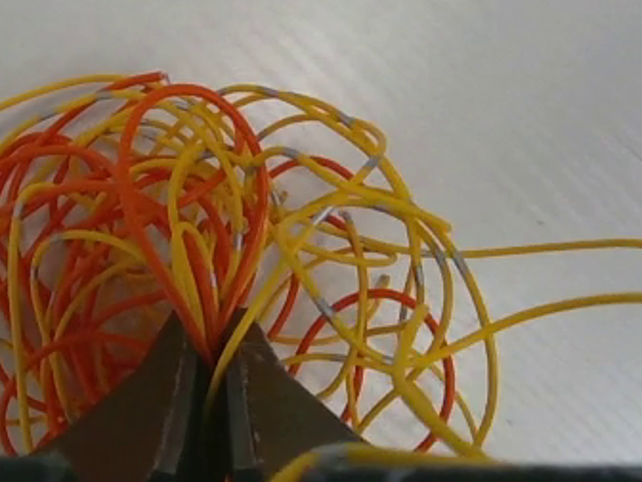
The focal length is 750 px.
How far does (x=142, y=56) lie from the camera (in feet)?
0.531

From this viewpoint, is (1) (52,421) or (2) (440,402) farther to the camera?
(2) (440,402)

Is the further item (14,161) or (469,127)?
(469,127)

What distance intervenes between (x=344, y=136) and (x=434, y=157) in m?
0.022

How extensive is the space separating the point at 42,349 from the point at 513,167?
0.379 ft

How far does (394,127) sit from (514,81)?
0.105 ft

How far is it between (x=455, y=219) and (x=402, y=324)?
0.029 meters

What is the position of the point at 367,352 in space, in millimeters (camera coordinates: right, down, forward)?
(9, 24, 160)

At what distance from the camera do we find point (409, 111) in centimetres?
17.7

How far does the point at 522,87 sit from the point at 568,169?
0.023 meters

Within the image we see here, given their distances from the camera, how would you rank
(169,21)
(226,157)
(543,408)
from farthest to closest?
(543,408), (169,21), (226,157)

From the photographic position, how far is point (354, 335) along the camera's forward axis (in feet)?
0.522

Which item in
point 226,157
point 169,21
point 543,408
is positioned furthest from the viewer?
point 543,408

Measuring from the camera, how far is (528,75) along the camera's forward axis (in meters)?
0.185

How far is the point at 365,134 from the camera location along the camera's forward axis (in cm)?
17.2

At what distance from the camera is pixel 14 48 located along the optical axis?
0.508 feet

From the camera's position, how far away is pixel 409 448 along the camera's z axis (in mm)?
175

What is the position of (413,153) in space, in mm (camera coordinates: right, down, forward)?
(20, -20, 178)

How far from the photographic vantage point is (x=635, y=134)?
192 millimetres

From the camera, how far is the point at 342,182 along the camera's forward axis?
0.168 m

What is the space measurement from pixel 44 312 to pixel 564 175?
0.125 meters

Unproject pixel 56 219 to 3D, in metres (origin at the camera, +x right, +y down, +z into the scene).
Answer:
(-0.056, -0.004, 0.149)
